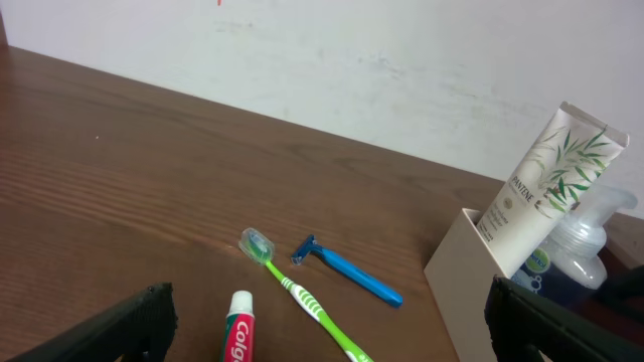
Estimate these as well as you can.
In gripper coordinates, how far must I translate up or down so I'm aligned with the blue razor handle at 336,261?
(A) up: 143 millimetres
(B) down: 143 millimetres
(B)
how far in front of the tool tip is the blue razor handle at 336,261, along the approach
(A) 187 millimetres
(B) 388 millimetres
(A)
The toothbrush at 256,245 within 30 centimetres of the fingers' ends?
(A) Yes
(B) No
(A)
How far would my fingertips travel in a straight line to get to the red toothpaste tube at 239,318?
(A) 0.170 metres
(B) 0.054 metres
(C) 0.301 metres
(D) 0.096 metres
(A)
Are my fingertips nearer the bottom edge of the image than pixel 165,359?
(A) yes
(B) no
(B)
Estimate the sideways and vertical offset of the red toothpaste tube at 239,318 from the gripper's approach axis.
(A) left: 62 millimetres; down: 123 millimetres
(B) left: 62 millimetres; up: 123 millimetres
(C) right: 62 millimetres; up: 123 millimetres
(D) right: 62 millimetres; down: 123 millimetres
(A)
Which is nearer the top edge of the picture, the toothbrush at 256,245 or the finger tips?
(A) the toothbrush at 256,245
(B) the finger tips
(A)
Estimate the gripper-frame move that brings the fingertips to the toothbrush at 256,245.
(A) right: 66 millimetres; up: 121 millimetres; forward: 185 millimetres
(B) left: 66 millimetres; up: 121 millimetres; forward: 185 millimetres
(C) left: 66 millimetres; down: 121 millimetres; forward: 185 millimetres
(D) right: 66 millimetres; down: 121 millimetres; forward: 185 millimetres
(C)
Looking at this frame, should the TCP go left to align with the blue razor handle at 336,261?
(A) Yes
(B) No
(B)
